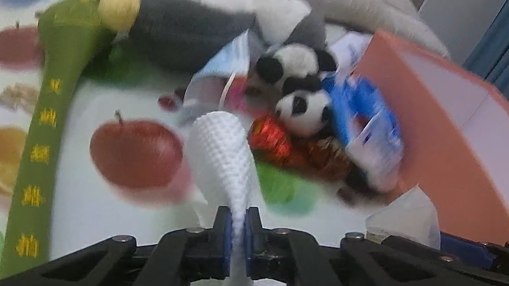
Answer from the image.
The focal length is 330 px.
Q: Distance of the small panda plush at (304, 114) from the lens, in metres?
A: About 0.335 m
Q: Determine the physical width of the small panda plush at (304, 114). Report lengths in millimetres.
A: About 59 mm
